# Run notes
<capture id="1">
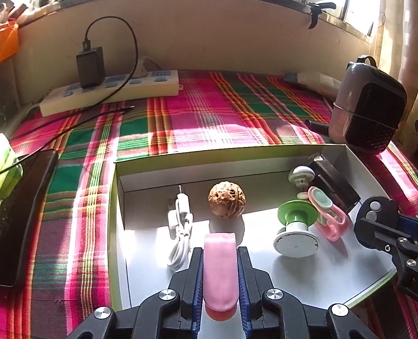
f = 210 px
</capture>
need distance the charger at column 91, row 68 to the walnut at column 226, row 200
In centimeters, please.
Straight line: 31.8 cm.

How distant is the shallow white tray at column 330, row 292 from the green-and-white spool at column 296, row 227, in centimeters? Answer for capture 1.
Looks like 6.2 cm.

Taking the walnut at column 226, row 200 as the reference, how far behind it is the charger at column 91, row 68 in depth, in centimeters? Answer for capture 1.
Around 13.6 cm, I think.

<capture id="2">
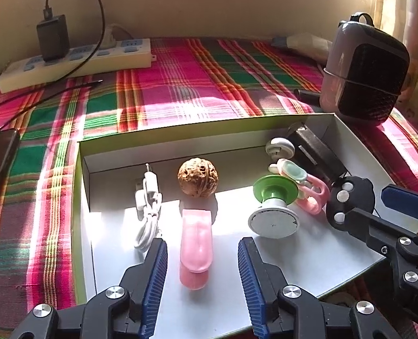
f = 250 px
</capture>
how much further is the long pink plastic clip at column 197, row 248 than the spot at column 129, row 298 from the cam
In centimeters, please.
Around 5.9 cm deeper.

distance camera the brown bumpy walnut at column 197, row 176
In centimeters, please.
Close to 17.0 cm.

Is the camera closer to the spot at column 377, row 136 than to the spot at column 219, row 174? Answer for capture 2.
no

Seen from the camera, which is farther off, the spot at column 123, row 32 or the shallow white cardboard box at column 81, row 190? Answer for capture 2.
The more distant is the spot at column 123, row 32.

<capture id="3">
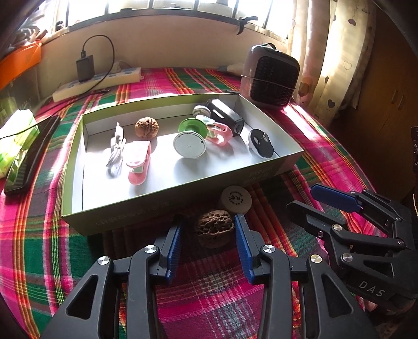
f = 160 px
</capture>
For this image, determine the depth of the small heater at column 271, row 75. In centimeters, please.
About 24.6 cm from the camera.

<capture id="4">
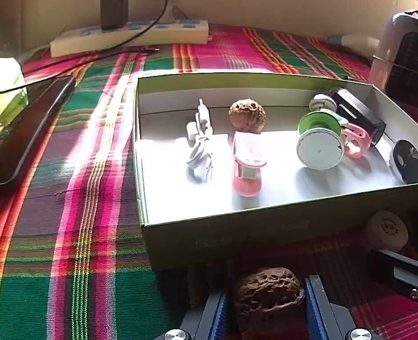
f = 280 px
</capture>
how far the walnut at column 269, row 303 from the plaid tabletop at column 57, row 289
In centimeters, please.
Estimated: 10.7 cm.

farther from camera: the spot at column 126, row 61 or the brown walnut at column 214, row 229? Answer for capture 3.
The spot at column 126, row 61 is deeper.

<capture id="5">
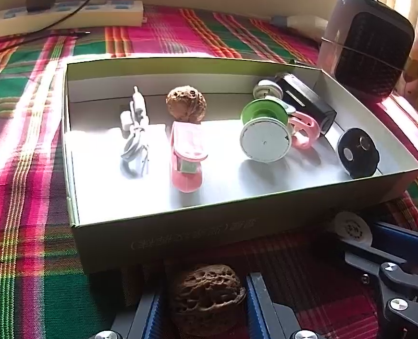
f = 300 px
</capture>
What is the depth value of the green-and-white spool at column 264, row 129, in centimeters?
Maybe 18.4 cm.

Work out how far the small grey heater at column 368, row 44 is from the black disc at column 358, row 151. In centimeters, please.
About 17.5 cm.

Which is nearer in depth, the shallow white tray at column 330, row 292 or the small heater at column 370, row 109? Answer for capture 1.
The shallow white tray is closer.

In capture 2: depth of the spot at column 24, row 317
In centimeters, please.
Around 10.5 cm.

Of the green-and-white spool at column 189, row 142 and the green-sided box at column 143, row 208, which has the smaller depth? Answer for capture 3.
It looks like the green-sided box is nearer.

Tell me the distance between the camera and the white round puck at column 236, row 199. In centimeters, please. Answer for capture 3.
The depth is 13.1 cm.

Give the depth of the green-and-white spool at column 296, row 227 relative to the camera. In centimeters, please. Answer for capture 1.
Roughly 13.4 cm.

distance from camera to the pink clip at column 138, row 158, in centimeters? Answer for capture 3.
Estimated at 12.9 cm.

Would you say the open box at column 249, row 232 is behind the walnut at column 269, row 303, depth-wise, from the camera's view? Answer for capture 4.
yes

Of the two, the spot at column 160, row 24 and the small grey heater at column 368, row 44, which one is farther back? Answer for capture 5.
I think the spot at column 160, row 24.

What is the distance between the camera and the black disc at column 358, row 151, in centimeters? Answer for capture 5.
Depth: 20.9 cm.

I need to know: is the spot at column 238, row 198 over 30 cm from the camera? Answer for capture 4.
no

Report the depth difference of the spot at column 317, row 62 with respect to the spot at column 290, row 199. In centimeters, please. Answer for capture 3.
It's 14.6 cm deeper.

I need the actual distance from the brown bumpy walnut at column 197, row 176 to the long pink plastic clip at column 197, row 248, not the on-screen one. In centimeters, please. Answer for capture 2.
roughly 5.5 cm

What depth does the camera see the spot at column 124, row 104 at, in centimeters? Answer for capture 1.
Close to 31.1 cm.

